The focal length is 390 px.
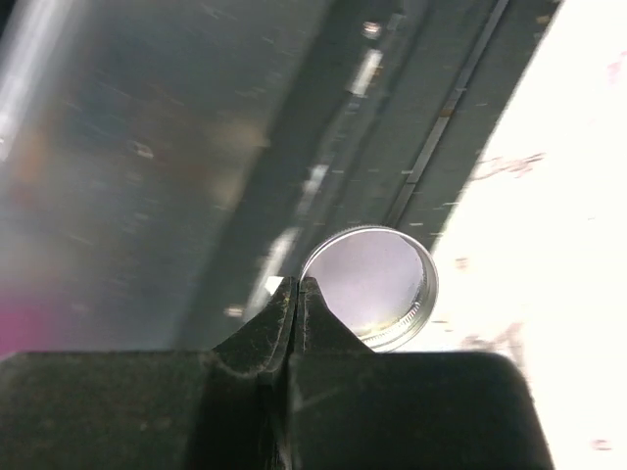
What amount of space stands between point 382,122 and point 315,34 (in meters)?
0.102

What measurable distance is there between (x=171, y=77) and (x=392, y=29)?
0.223 metres

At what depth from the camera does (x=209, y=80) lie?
35.8 centimetres

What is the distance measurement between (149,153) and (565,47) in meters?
0.352

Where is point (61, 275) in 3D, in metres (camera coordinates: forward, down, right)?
(0.411, 0.042, -0.275)

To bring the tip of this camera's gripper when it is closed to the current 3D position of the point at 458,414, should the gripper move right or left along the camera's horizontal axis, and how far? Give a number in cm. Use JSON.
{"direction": "right", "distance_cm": 1.8}

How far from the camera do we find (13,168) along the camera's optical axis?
47.7cm

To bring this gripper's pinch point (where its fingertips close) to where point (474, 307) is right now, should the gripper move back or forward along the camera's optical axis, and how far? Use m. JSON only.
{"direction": "forward", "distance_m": 0.087}

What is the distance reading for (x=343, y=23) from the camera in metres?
0.302

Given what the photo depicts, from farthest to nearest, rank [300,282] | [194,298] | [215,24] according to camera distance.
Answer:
[215,24], [194,298], [300,282]

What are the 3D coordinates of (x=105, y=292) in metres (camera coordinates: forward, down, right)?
(0.379, 0.055, -0.209)

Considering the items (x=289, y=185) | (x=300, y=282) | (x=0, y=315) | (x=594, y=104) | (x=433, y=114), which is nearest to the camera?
(x=300, y=282)

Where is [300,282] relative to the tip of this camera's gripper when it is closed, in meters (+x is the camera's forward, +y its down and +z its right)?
(-0.010, -0.003, 0.000)

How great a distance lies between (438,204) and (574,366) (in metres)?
0.121

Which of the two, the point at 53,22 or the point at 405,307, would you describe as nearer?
the point at 405,307

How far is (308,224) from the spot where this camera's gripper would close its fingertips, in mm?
147

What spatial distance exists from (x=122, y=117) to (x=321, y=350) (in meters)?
0.413

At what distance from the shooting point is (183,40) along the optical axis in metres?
0.381

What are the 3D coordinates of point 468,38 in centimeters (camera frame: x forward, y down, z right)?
(26.1, -13.6, 10.5)

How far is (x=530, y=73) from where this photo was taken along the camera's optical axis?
24.1 cm

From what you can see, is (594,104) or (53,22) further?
(53,22)

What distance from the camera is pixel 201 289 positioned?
1.071 ft

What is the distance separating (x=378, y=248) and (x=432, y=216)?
0.126 m

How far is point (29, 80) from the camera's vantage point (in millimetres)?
489

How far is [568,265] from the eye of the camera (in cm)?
21.8

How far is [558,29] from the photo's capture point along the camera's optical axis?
23.7cm

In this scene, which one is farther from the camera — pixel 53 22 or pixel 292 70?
pixel 53 22
